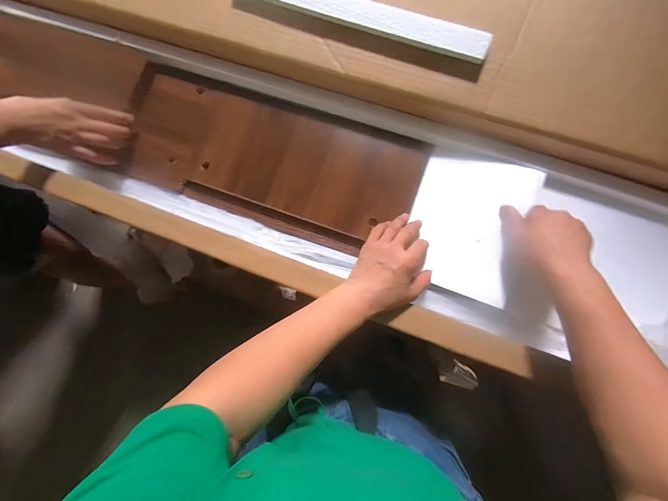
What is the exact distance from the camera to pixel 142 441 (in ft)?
0.697

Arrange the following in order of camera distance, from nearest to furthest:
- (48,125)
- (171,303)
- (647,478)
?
(647,478), (48,125), (171,303)

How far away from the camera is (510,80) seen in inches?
15.57

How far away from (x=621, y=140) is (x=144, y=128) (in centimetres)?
69.8

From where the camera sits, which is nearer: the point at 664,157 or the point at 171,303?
the point at 664,157

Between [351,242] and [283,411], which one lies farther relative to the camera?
[351,242]

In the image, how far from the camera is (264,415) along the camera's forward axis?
0.919 ft

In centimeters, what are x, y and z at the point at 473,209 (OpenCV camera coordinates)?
(20.1, -5.9, 43.0)

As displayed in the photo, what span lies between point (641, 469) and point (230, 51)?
66.1 cm

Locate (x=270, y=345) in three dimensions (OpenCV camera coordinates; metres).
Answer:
(-0.065, 0.097, 0.305)

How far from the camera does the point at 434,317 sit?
0.387m

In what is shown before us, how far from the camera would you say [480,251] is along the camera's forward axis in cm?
42.1

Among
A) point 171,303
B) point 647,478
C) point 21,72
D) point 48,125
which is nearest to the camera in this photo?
point 647,478

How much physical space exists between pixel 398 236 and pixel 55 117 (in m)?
0.506

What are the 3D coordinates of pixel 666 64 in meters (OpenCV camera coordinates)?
(0.409, -0.228, 0.367)

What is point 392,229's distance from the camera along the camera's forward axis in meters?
0.399

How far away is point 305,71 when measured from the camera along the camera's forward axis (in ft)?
1.434

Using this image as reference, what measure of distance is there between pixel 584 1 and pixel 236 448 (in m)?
0.626

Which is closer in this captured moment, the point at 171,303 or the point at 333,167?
the point at 333,167

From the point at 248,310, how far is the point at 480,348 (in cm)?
109.5

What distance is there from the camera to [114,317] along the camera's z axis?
1196 millimetres

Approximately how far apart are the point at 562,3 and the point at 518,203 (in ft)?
0.801

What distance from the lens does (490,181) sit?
0.433m
